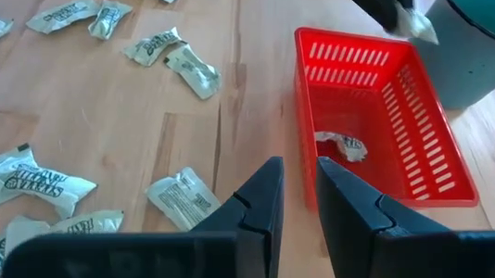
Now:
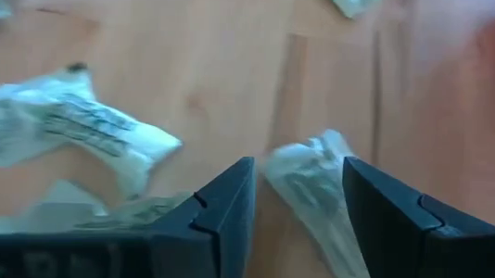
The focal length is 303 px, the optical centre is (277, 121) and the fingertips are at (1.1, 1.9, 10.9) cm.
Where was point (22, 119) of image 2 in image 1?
out of view
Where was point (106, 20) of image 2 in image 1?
[42, 114]
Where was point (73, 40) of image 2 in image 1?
[19, 130]
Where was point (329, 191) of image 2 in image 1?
[183, 200]
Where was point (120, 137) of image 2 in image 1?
[57, 185]
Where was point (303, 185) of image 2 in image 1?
[169, 199]
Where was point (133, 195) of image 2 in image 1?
[66, 217]
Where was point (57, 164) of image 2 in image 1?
[15, 207]
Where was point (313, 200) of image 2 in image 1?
[175, 206]
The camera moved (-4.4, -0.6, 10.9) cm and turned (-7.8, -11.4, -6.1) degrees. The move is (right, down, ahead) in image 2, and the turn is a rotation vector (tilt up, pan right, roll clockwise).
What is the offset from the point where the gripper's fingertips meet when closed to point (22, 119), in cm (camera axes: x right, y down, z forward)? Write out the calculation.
In image 1: out of view, so can't triangulate
Depth by eye ≈ 10.5 cm
Right of the camera ≈ -9.0 cm
Down from the camera ≈ -0.1 cm
Offset = (right, down, depth) - fingertips = (-9.0, -0.1, 10.5) - (1.1, 1.9, 10.9) = (-10.1, -2.0, -0.4) cm
Would the fingertips close on that exact spot? no
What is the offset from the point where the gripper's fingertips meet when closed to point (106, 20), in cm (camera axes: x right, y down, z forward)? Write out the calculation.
In image 1: (42, 114)
Lens distortion: small
Corrected for the turn = (42, 114) rotated by (7.8, 11.4, 6.1) degrees = (128, 56)
Shift in y = 56 - 20 = 36 px
Pixels from centre = 56 - 121 = -65 px
Depth = (focal length · move down - pixels from centre · move ahead) / shift = (303 · (-0.6) - (-65) · 10.9) / 36 = (-181.8 - (-708.5)) / 36 = 526.7 / 36 = 14.6 cm
Right of the camera = (x - centre x) · depth / focal length = (106 - 277) · 14.6 / 303 = -8.2 cm
Down from the camera = (y - centre y) · depth / focal length = (20 - 121) · 14.6 / 303 = -4.9 cm
Offset = (right, down, depth) - fingertips = (-8.2, -4.9, 14.6) - (1.1, 1.9, 10.9) = (-9.3, -6.8, 3.7) cm
Would the fingertips close on that exact spot? no
